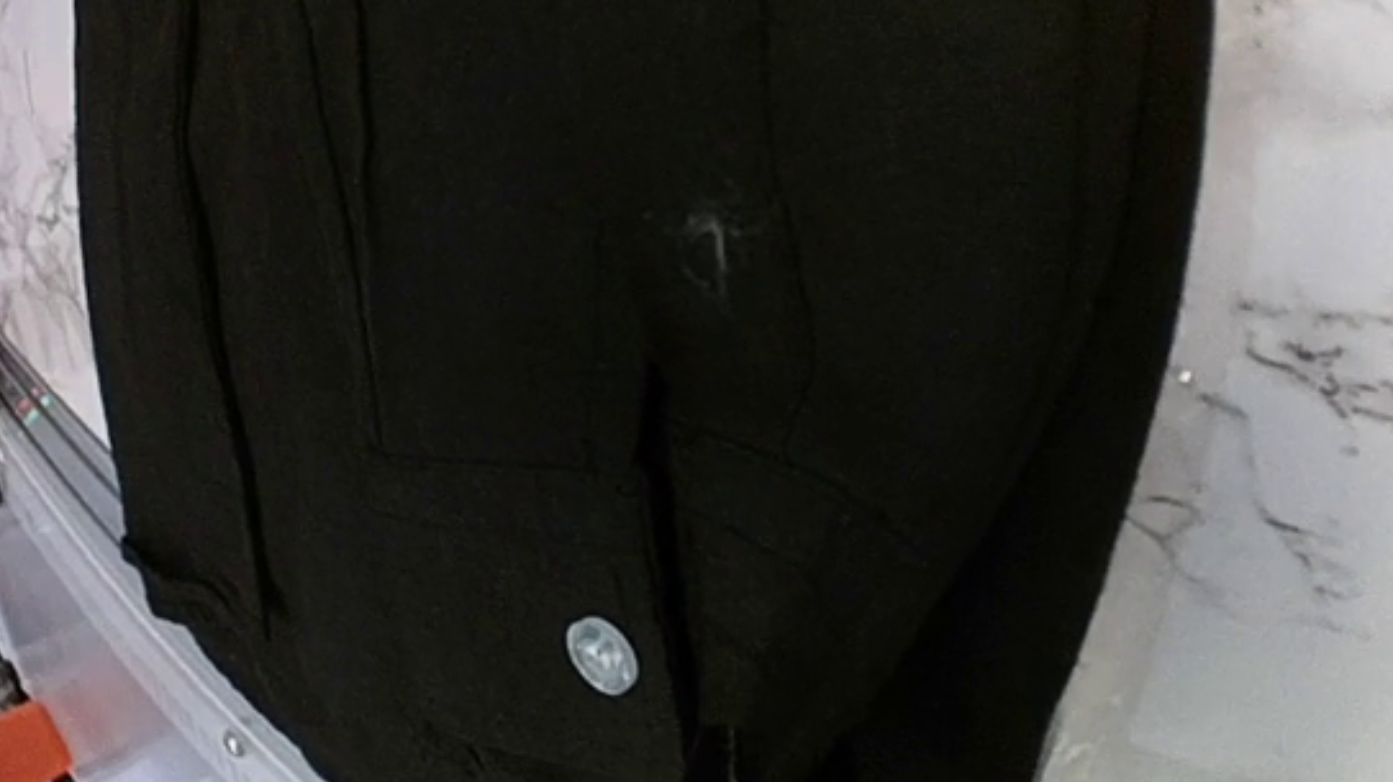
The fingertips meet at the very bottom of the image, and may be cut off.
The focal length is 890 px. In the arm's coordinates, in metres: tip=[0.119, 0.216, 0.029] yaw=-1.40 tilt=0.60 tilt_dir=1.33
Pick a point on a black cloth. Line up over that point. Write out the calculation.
Black cloth: pixel (637, 129)
Where the gripper would land: (784, 706)
Gap right in the picture ≈ -0.019 m
Gap up in the picture ≈ 0.070 m
Picture right, in the arm's axes = (cos(yaw), sin(yaw)) = (cos(-1.40), sin(-1.40)) = (0.170, -0.985)
Picture up, in the arm's axes = (-sin(yaw), cos(yaw)) = (0.985, 0.170)
Move = gap right × picture right + gap up × picture up = -0.019 × (0.170, -0.985) + 0.070 × (0.985, 0.170) = (0.066, 0.031) m
Goal = tip + move = (0.119, 0.216) + (0.066, 0.031) = (0.185, 0.247) m
Length of the move = √(0.066² + 0.031²) = 0.073 m
Lined up already (within 0.02 m)? 0.073 ≥ 0.02, so no
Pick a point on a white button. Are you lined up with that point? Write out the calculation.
White button: pixel (604, 655)
Where the gripper would land: (784, 706)
Gap right in the picture ≈ -0.028 m
Gap up in the picture ≈ -0.001 m
Picture right, in the arm's axes = (cos(yaw), sin(yaw)) = (cos(-1.40), sin(-1.40)) = (0.170, -0.985)
Picture up, in the arm's axes = (-sin(yaw), cos(yaw)) = (0.985, 0.170)
Move = gap right × picture right + gap up × picture up = -0.028 × (0.170, -0.985) + (-0.001) × (0.985, 0.170) = (-0.006, 0.027) m
Goal = tip + move = (0.119, 0.216) + (-0.006, 0.027) = (0.113, 0.243) m
Length of the move = √((-0.006)² + 0.027²) = 0.028 m
Lined up (within 0.02 m)? 0.028 ≥ 0.02, so no
